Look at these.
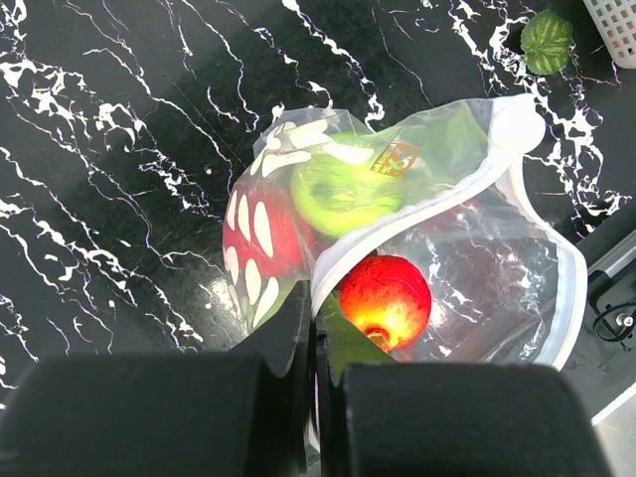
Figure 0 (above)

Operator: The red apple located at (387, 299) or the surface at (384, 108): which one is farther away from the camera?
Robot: The surface at (384, 108).
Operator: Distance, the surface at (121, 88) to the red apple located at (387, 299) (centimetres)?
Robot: 32.5 cm.
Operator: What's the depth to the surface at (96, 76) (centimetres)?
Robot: 33.8 cm.
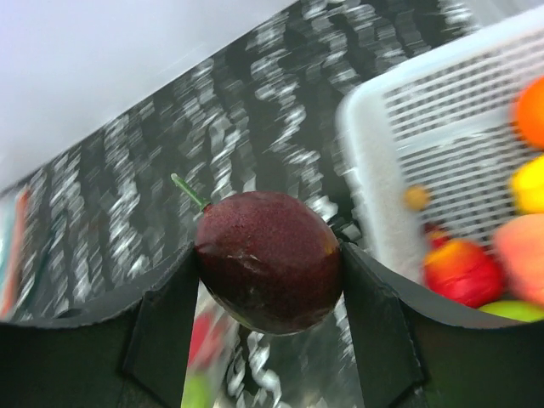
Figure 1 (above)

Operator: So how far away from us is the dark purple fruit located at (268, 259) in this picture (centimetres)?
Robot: 12.0 cm.
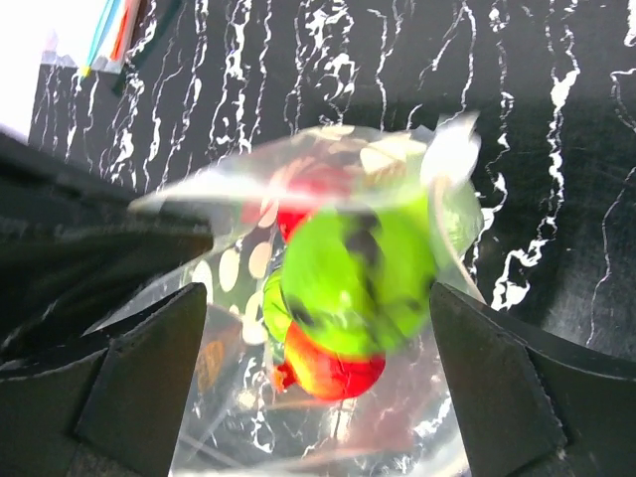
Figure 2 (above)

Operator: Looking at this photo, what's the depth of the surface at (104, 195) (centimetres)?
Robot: 12.0 cm.
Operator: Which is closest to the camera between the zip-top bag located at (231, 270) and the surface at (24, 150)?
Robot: The surface at (24, 150).
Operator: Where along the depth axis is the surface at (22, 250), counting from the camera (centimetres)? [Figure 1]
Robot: 68.0 cm.
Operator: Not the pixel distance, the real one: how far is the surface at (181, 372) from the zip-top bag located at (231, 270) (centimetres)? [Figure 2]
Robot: 29.3 cm.
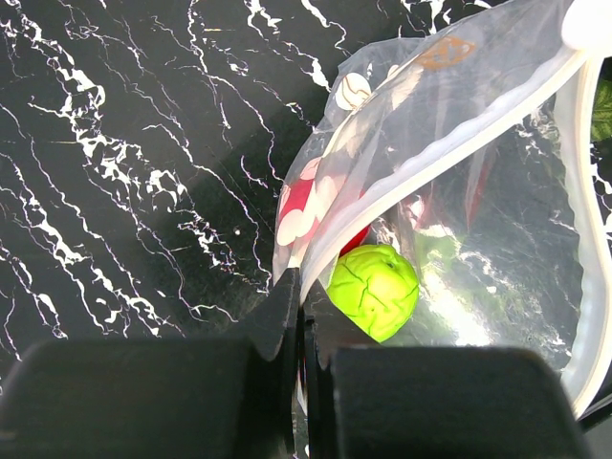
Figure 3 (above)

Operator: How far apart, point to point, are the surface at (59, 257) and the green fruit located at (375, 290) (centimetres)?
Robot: 34.4 cm.
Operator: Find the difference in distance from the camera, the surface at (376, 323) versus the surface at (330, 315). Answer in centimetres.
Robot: 14.8 cm.
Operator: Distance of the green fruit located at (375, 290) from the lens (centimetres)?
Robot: 24.7 cm.
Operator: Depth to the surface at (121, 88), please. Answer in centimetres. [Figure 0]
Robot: 34.1 cm.
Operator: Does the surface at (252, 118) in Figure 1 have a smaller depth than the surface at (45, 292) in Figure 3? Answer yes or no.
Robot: No.
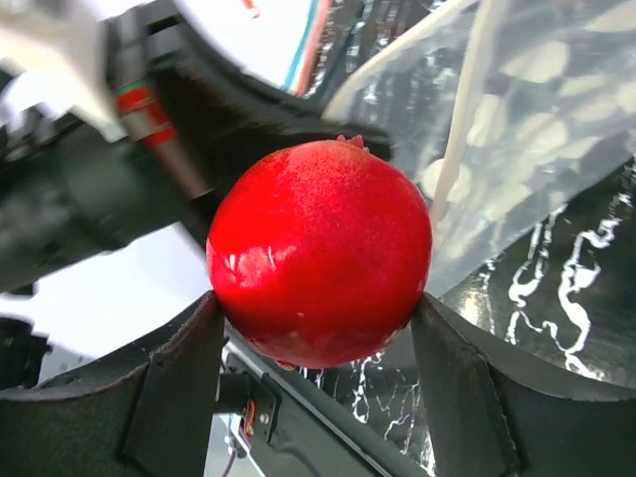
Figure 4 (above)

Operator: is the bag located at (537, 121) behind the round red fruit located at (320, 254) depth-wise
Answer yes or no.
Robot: Yes.
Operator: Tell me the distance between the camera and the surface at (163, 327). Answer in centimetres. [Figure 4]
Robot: 10.5 cm.
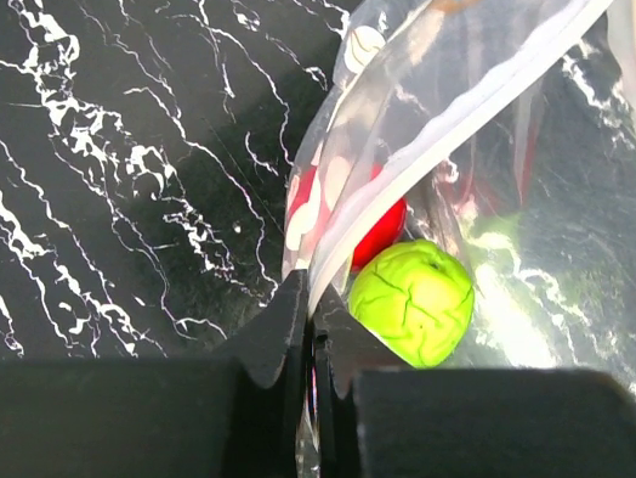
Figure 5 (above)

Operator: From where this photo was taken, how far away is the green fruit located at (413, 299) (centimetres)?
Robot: 25.7 cm.
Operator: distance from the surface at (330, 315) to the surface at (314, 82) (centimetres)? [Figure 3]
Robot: 30.3 cm.
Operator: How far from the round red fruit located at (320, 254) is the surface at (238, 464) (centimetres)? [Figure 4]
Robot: 67.5 cm.
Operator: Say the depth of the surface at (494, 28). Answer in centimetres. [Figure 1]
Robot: 28.5 cm.
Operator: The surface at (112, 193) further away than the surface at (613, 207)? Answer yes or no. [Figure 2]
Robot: No.
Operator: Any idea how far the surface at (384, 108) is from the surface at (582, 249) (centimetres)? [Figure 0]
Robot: 24.7 cm.
